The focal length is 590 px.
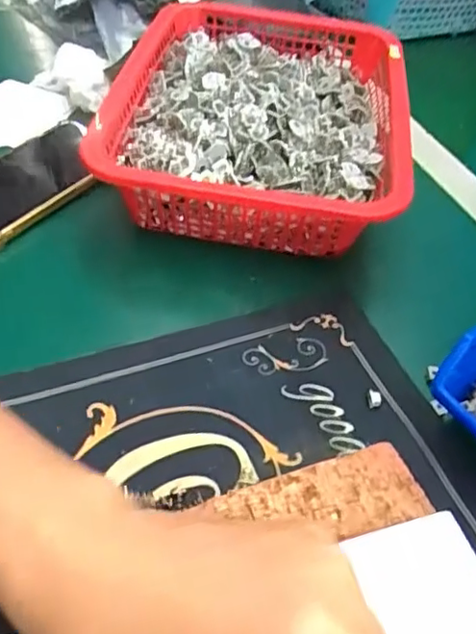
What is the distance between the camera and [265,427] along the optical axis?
0.332 meters

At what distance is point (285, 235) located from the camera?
0.406 metres

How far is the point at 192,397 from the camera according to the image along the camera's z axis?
1.114 ft

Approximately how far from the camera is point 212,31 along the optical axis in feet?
1.786

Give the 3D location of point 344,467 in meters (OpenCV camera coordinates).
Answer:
(0.048, 0.067, 0.267)

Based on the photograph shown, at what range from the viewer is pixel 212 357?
1.183 ft

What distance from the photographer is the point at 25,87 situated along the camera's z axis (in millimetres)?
547

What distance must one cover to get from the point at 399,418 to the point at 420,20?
0.545 meters

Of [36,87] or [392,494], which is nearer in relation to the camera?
[392,494]

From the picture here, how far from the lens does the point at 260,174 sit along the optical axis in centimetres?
39.8

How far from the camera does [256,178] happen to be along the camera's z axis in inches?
15.64

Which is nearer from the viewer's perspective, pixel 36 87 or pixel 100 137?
pixel 100 137

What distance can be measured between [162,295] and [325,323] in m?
0.237

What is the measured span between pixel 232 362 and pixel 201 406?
0.037m

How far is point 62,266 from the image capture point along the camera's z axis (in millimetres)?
540

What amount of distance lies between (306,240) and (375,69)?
0.231 meters

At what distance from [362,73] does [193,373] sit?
1.143 ft

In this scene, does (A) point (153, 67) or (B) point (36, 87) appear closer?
(A) point (153, 67)

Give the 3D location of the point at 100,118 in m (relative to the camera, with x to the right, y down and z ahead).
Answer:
(-0.100, -0.143, 0.423)

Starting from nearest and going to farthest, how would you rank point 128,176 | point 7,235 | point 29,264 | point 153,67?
1. point 128,176
2. point 7,235
3. point 153,67
4. point 29,264

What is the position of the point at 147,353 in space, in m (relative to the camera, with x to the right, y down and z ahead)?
(-0.055, 0.022, 0.356)

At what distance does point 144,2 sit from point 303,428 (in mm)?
441

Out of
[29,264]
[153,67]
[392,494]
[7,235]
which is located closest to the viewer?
[392,494]
